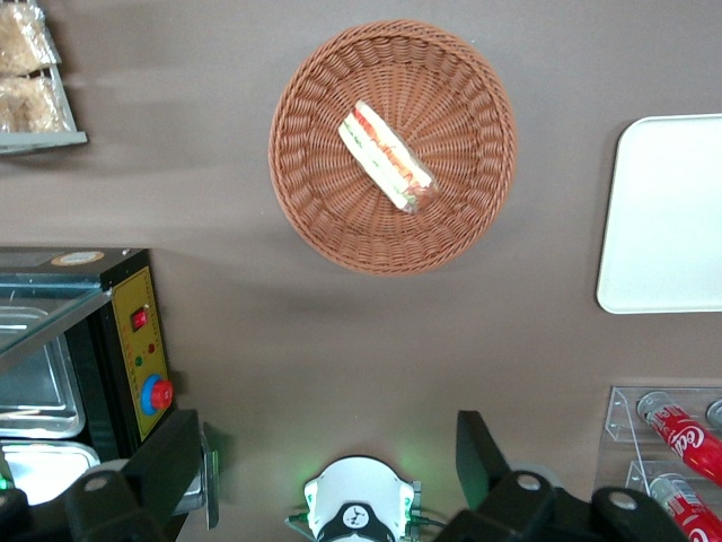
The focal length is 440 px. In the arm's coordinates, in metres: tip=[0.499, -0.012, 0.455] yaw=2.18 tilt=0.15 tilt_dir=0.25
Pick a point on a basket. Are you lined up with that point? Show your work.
Basket: at (327, 221)
Going straight down, the gripper lands at: (370, 214)
Gap right in the picture ≈ -0.057 m
Gap up in the picture ≈ -0.008 m
Picture right, in the arm's axes = (cos(yaw), sin(yaw)) = (cos(2.18), sin(2.18)) = (-0.572, 0.820)
Picture up, in the arm's axes = (-sin(yaw), cos(yaw)) = (-0.820, -0.572)
Move = gap right * picture right + gap up * picture up = -0.057 * (-0.572, 0.820) + (-0.008) * (-0.820, -0.572) = (0.039, -0.042) m
Target = tip + move = (0.499, -0.012) + (0.039, -0.042) = (0.538, -0.054) m
Length of the move = sqrt(0.039^2 + (-0.042)^2) = 0.057 m
Lined up (within 0.02 m)? 0.057 >= 0.02, so no
